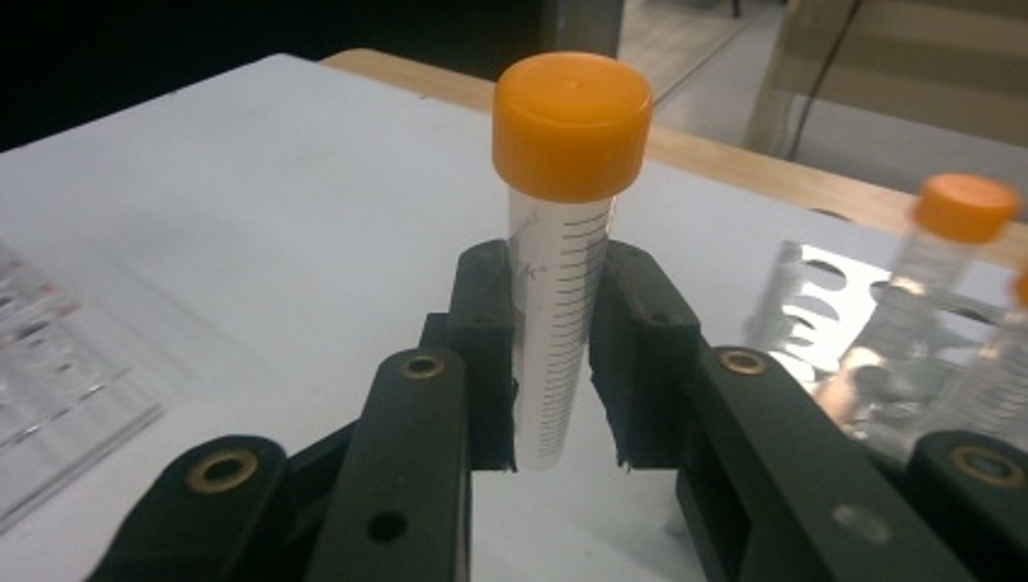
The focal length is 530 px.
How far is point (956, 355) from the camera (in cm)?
16.7
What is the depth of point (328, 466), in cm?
6.9
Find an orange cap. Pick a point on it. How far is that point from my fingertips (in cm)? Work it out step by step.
Where the fingertips would meet: pixel (554, 331), depth ~ 11.2 cm
Orange cap: pixel (573, 103), depth ~ 6.0 cm
Forward = object depth - fingertip depth = 6.0 - 11.2 = -5.2 cm
Right of the fingertips ~ -0.2 cm
Down from the fingertips ~ -3.0 cm
Straight-line distance = sqrt(forward**2 + right**2 + down**2) = sqrt((-5.2)**2 + (-0.2)**2 + (-3.0)**2) = 6.0 cm
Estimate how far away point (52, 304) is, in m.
0.18
